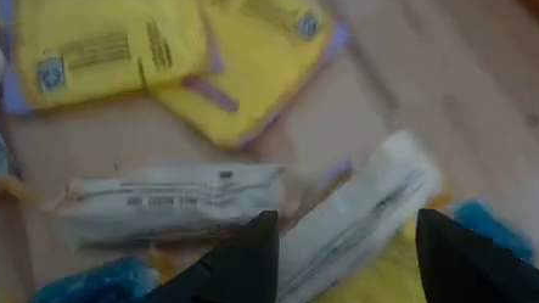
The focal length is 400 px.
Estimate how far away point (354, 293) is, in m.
0.120
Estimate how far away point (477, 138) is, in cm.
17.4
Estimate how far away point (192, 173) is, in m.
0.127
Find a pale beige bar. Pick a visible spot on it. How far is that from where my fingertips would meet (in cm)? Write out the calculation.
Where the fingertips would meet: at (340, 225), depth ≈ 10.9 cm
Pale beige bar: at (353, 226), depth ≈ 12.0 cm
Forward = object depth - fingertip depth = 12.0 - 10.9 = 1.1 cm
Right of the fingertips ≈ 0.5 cm
Down from the fingertips ≈ 0.3 cm
Total distance = √(forward² + right² + down²) = √(1.1² + 0.5² + 0.3²) = 1.2 cm
